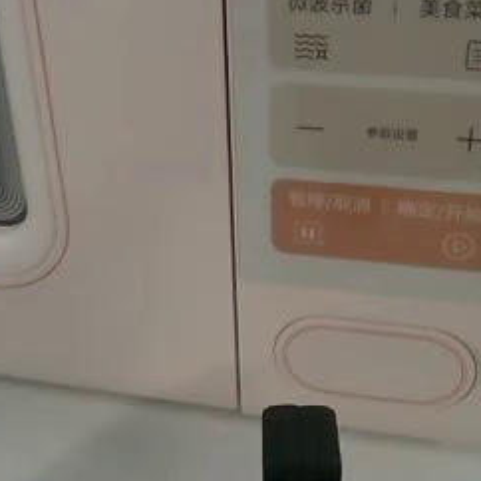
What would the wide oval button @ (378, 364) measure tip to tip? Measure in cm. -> Approximately 5.8cm.
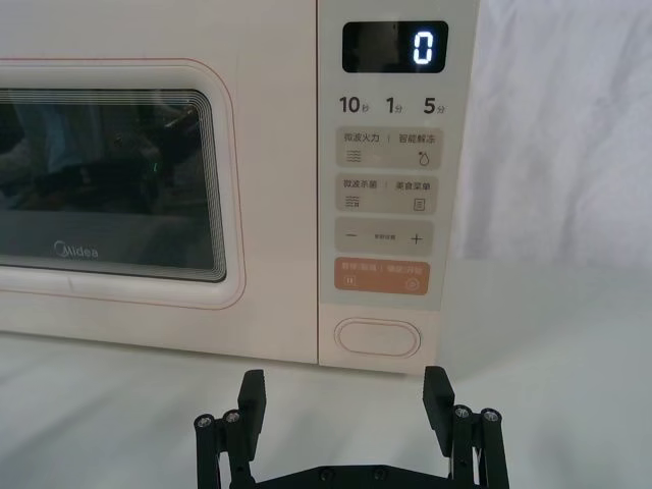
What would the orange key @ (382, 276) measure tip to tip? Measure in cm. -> Approximately 5.8cm.
